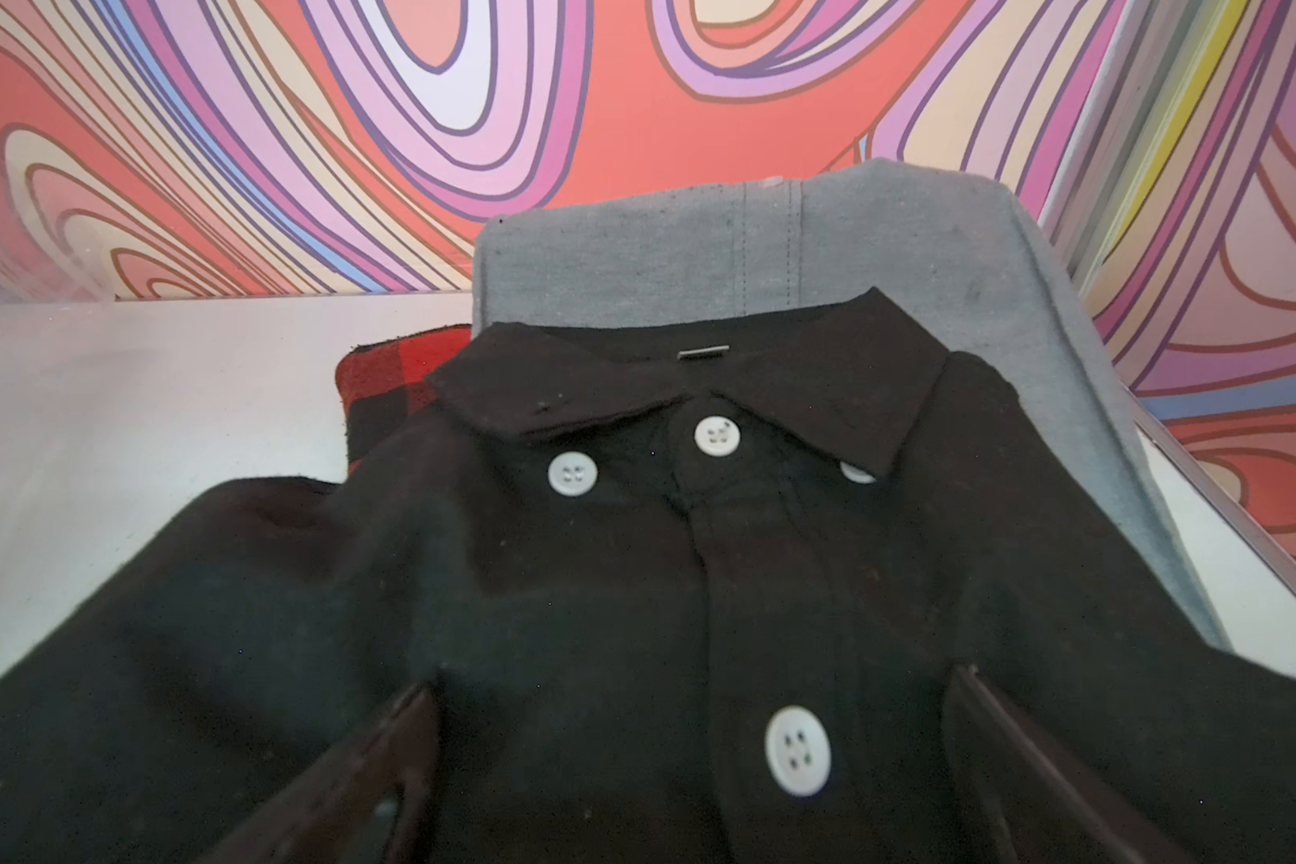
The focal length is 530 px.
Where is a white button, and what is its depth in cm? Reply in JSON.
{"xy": [798, 750], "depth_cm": 9.1}
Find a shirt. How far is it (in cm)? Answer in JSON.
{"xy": [650, 546], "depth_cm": 12.2}
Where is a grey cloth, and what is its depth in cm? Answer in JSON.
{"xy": [713, 252], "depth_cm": 22.9}
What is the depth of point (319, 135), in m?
0.379
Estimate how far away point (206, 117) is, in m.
0.371
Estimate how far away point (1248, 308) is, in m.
0.307
